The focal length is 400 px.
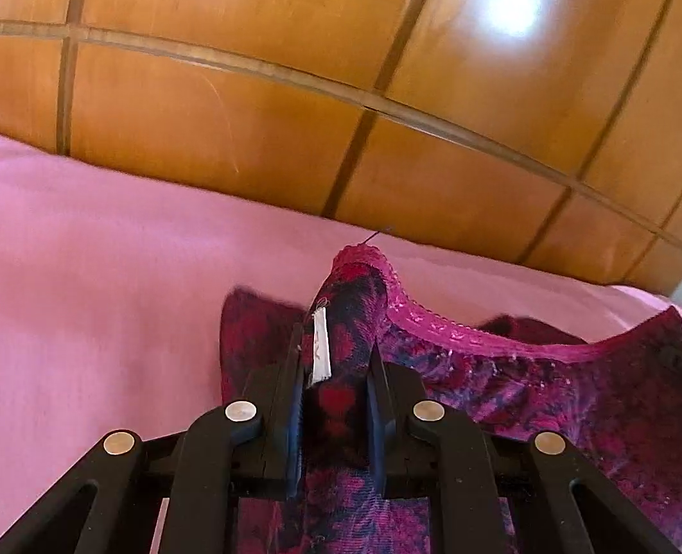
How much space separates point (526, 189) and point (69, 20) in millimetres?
686

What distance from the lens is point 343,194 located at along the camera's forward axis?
0.53 metres

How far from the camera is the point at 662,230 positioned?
0.72 metres

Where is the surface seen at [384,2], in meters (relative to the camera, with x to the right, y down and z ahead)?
(0.051, -0.305, 0.363)

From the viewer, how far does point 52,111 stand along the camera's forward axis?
36.6 centimetres

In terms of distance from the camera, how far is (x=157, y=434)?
8.39 inches

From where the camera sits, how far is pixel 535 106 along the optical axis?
47.4cm

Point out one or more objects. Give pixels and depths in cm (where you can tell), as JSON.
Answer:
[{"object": "pink lace waistband", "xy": [462, 341]}, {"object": "glossy wooden panelled wall", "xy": [270, 34], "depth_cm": 37.1}, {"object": "pink sheet", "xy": [12, 323], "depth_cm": 21.0}, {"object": "white label", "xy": [321, 347], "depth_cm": 10.8}, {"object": "small dark red floral garment", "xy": [559, 407]}]

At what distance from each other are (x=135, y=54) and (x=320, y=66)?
0.22 m

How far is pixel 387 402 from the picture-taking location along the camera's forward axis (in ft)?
0.29

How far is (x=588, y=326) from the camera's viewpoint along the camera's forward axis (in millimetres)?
531

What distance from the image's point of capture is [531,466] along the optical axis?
0.07 metres

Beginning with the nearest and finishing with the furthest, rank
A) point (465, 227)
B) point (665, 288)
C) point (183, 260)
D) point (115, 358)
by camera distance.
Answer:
1. point (115, 358)
2. point (183, 260)
3. point (465, 227)
4. point (665, 288)

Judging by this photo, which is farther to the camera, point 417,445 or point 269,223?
point 269,223

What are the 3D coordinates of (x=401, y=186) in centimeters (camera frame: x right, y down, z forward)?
(8.3, -12.4, 53.0)

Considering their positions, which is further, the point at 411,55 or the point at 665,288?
the point at 665,288

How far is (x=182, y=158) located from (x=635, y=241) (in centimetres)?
91.8

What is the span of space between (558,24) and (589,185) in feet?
0.99
